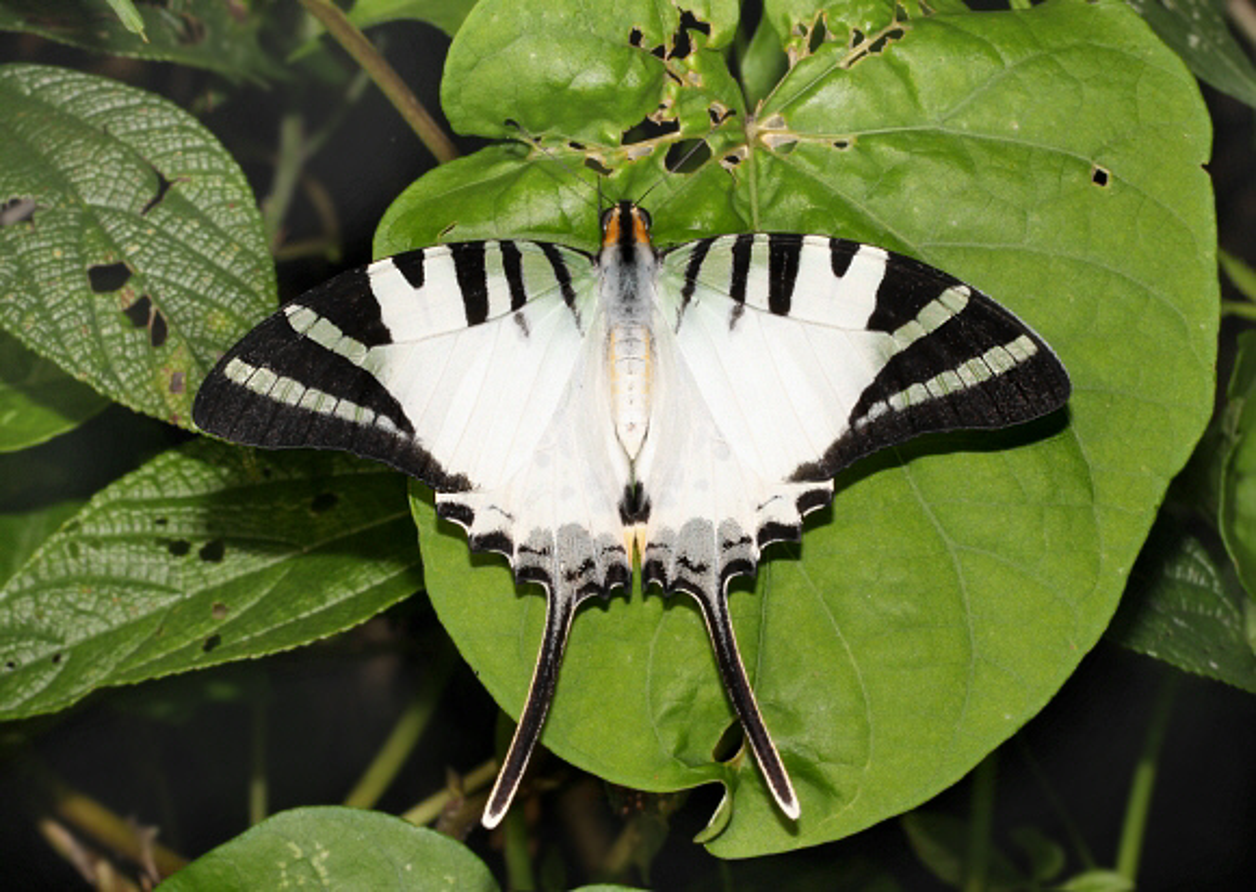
How much distance separates the camera from the butterfly at 629,403?
=> roughly 0.156 meters
How far does the butterfly at 629,403 sit from pixel 152,332?
=> roughly 0.047 meters
Please tell me the depth of pixel 152,332 as seen from the camera.
=> roughly 0.171 meters
What's the camera depth reading for pixel 50,657?
=> roughly 0.178 meters
Tell me the distance from the camera to pixel 94,165.
=> roughly 0.177 meters
